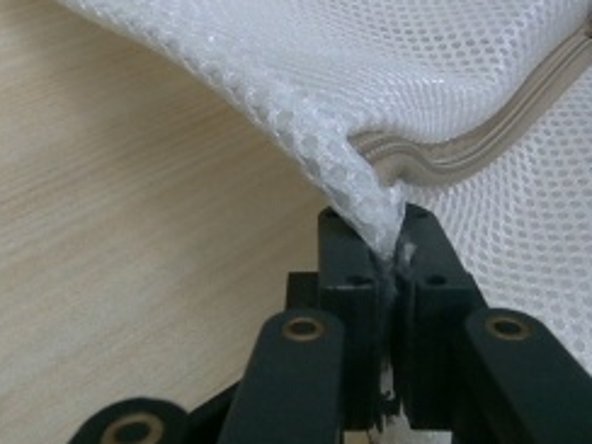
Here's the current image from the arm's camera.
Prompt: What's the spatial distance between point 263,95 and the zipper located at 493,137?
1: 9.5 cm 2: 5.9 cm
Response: 1

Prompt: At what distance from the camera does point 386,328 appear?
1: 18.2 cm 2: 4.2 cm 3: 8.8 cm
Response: 3

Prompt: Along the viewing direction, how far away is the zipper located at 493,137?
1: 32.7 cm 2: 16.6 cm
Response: 2

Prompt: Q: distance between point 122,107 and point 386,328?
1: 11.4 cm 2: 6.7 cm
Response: 1

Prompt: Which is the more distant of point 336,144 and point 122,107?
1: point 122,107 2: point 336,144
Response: 1

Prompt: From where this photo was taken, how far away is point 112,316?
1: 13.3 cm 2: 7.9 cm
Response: 1

